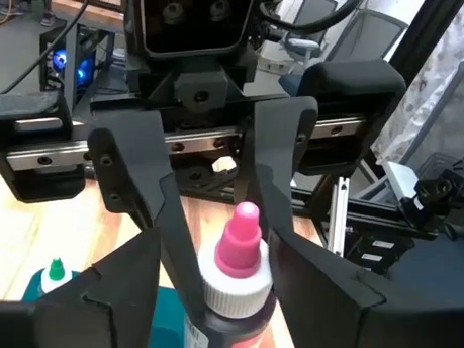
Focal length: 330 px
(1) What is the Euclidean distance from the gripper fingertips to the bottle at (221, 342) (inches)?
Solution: About 1.4 inches
